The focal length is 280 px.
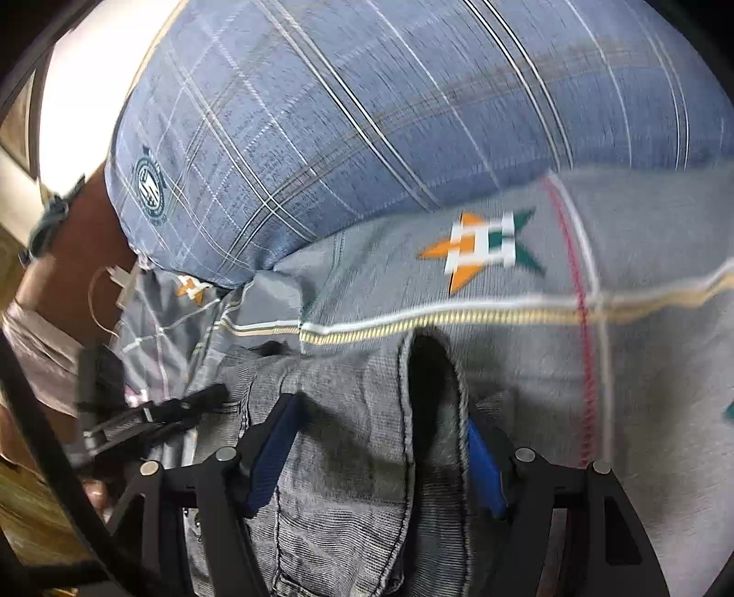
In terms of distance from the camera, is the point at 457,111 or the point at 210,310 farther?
the point at 210,310

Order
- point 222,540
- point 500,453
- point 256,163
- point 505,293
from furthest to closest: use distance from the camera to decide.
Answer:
1. point 256,163
2. point 505,293
3. point 500,453
4. point 222,540

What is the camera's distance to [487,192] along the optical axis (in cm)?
25.4

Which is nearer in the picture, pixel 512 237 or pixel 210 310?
pixel 512 237

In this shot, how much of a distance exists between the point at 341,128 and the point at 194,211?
267 millimetres

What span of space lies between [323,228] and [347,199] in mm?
51

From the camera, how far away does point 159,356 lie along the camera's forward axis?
1.315 ft

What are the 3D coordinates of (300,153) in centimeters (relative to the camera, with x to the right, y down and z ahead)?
(-7.8, -18.5, 26.2)

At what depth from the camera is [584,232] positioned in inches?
6.31

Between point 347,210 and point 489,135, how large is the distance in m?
0.178

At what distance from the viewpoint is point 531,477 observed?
0.212 feet

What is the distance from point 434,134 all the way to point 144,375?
572 millimetres

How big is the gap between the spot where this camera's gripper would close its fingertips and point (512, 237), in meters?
0.168

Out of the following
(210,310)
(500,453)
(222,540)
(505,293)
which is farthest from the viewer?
(210,310)

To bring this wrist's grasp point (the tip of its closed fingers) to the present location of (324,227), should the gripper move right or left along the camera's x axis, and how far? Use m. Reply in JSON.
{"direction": "left", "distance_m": 0.058}

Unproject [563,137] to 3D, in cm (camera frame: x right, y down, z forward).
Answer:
(18.8, -18.4, 18.5)

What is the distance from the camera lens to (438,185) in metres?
0.264

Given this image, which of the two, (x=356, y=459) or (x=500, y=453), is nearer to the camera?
(x=500, y=453)

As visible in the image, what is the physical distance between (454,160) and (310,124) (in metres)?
0.152

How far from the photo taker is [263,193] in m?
0.305

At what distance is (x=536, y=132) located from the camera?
0.195m

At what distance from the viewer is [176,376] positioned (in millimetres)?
388

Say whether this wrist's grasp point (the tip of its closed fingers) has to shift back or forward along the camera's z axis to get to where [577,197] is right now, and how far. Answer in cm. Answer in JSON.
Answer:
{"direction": "forward", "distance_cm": 5.0}

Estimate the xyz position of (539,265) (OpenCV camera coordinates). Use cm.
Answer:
(11.8, -4.2, 17.2)

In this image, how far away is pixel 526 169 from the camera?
0.732ft

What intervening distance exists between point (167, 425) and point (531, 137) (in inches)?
14.99

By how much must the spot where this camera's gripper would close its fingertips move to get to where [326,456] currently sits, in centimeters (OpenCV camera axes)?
(-2.1, 2.2, -1.3)
